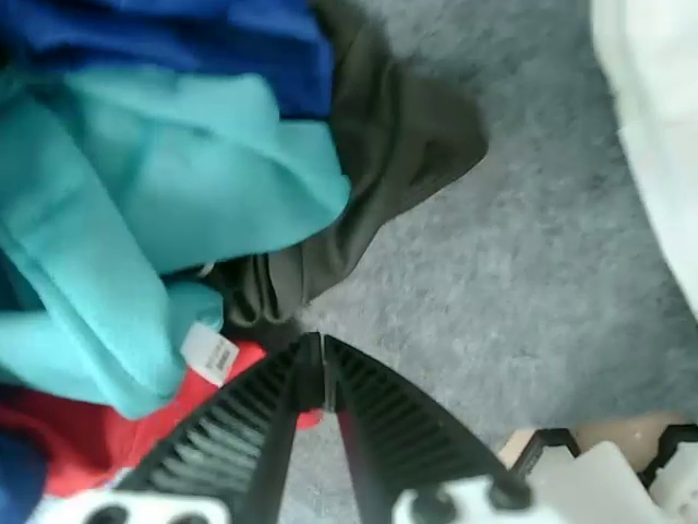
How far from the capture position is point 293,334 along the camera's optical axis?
0.741 ft

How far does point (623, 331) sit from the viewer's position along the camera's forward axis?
205 millimetres

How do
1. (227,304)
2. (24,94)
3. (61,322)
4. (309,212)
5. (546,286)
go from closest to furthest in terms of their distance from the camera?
(61,322)
(24,94)
(309,212)
(227,304)
(546,286)

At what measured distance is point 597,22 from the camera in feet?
0.59

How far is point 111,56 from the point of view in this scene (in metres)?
0.12

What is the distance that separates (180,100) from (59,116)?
1.16 inches

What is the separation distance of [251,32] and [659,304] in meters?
0.18

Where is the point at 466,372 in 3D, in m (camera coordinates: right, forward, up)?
(0.052, 0.217, -0.048)

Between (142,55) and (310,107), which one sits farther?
(310,107)

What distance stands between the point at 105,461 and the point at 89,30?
115 mm

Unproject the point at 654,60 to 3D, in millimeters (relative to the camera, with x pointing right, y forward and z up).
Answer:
(112, 179, 74)

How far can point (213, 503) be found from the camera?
0.245ft

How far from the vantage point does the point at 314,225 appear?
0.16 m

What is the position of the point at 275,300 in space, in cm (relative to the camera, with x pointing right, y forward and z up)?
(-2.8, 19.3, -1.5)

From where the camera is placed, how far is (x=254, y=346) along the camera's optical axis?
199 mm

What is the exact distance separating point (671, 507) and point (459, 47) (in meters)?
0.21

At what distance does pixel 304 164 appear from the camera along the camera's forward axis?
13.9 cm

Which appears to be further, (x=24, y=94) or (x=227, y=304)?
(x=227, y=304)

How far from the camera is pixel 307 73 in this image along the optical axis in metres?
0.16

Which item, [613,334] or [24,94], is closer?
[24,94]

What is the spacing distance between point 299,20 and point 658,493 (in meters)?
0.24

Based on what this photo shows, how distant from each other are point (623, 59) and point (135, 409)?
19.5 cm

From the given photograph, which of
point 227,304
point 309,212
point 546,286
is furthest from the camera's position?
point 546,286
